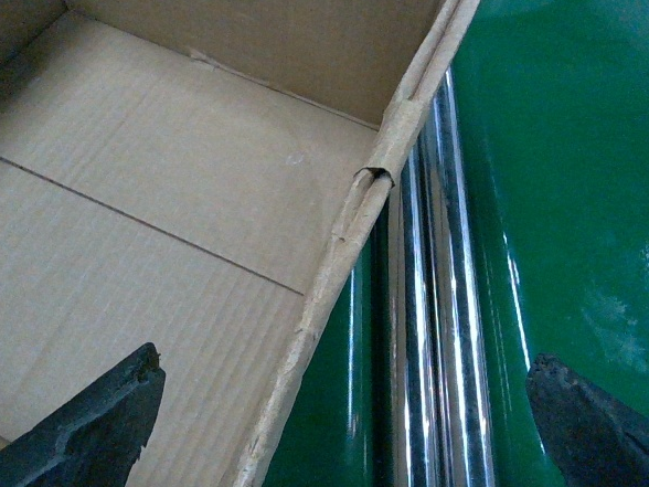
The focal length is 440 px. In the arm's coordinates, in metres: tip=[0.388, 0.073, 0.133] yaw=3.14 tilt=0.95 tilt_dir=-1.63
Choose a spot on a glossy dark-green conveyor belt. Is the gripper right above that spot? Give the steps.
Glossy dark-green conveyor belt: at (552, 67)
Going straight down, the gripper lands at: (300, 416)
Gap right in the image ≈ 0.231 m
Gap up in the image ≈ 0.311 m
Image right, in the arm's axes = (cos(yaw), sin(yaw)) = (cos(3.14), sin(3.14)) = (-1.000, 0.002)
Image up, in the arm's axes = (-sin(yaw), cos(yaw)) = (-0.002, -1.000)
Move = gap right × image right + gap up × image up = 0.231 × (-1.000, 0.002) + 0.311 × (-0.002, -1.000) = (-0.232, -0.311) m
Goal = tip + move = (0.388, 0.073) + (-0.232, -0.311) = (0.156, -0.238) m
Distance to move = √((-0.232)² + (-0.311)²) = 0.388 m
Lined up (within 0.02 m)? 0.388 ≥ 0.02, so no
